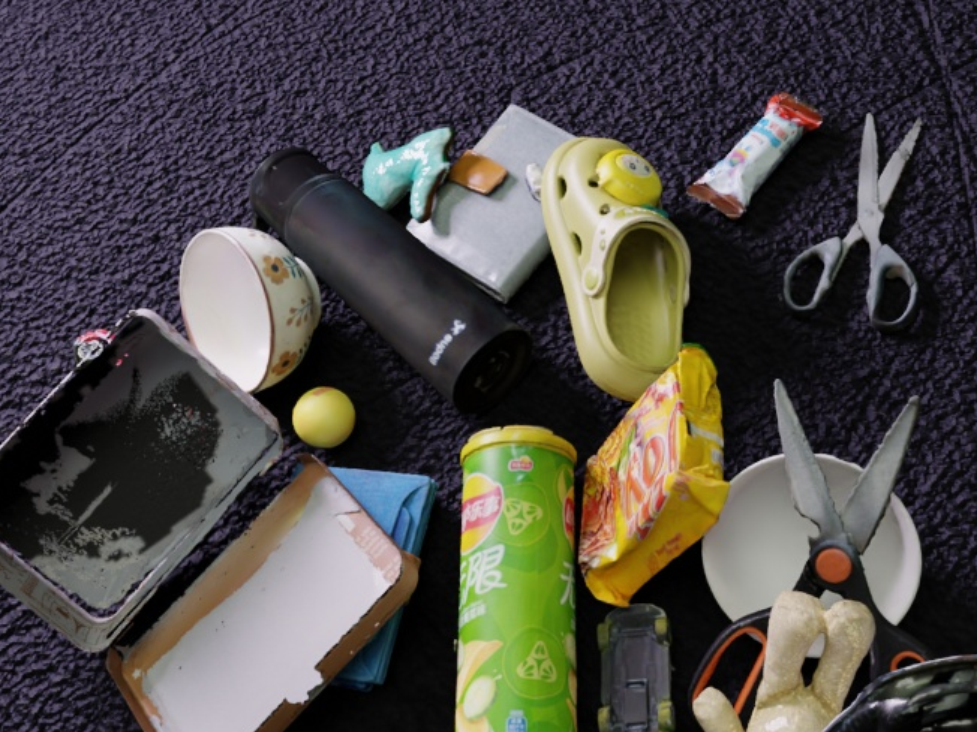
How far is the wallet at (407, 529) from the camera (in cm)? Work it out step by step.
Edge pixels: (380, 470), (380, 685)
Physical size across the line of sight ≈ 13.3 cm
Apparent size = 685 - 470 = 215 px
Focal length ≈ 1370 px
Distance from the camera = focal length × physical size / apparent size = 1370 × 13.3 / 215 = 84.7 cm
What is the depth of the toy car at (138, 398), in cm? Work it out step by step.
Edge pixels: (55, 426), (220, 426)
Physical size across the line of sight ≈ 11.3 cm
Apparent size = 220 - 55 = 165 px
Distance from the camera = focal length × physical size / apparent size = 1370 × 11.3 / 165 = 93.8 cm
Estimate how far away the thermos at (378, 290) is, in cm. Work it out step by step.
Edge pixels: (261, 162), (513, 387)
Physical size across the line of sight ≈ 23.2 cm
Apparent size = √((513 - 261)² + (387 - 162)²) = 338 px
Distance from the camera = focal length × physical size / apparent size = 1370 × 23.2 / 338 = 94.0 cm
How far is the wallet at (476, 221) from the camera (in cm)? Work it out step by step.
Edge pixels: (568, 131), (456, 266)
Physical size across the line of sight ≈ 12.3 cm
Apparent size = √((568 - 456)² + (266 - 131)²) = 175 px
Distance from the camera = focal length × physical size / apparent size = 1370 × 12.3 / 175 = 96.3 cm
